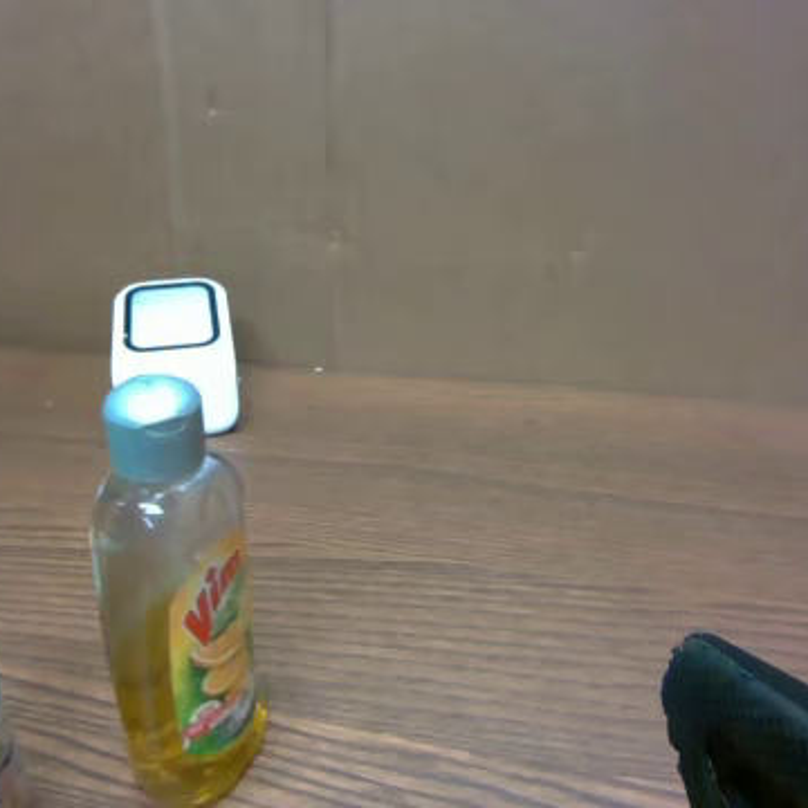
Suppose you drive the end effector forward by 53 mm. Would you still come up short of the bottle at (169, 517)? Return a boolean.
true
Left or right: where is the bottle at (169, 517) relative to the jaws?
left
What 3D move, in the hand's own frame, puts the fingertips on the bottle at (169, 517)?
left: 49 mm, down: 61 mm, forward: 126 mm
